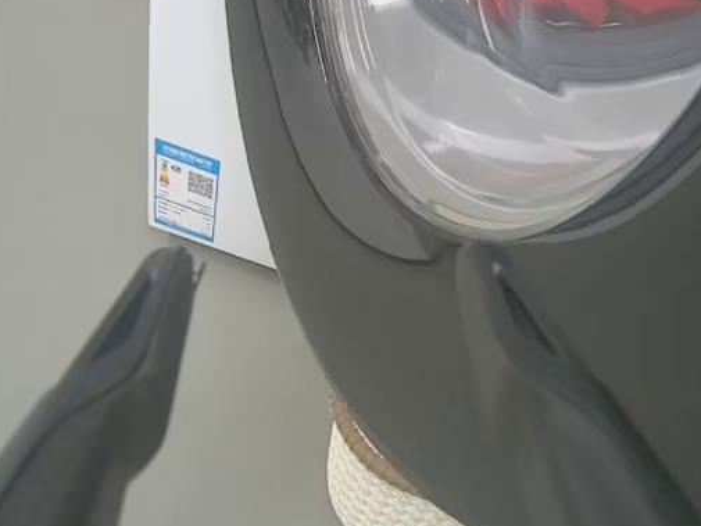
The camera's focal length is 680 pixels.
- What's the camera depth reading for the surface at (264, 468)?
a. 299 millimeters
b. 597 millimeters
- b.
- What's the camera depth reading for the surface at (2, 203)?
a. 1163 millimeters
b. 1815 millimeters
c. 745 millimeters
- c.
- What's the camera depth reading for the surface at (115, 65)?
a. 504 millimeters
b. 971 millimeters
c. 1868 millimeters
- b.
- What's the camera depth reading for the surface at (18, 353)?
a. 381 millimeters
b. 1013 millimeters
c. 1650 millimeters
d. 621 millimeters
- d.
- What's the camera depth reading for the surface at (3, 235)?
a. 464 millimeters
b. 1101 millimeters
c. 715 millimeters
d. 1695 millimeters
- c.
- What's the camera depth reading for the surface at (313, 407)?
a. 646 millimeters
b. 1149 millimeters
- a.
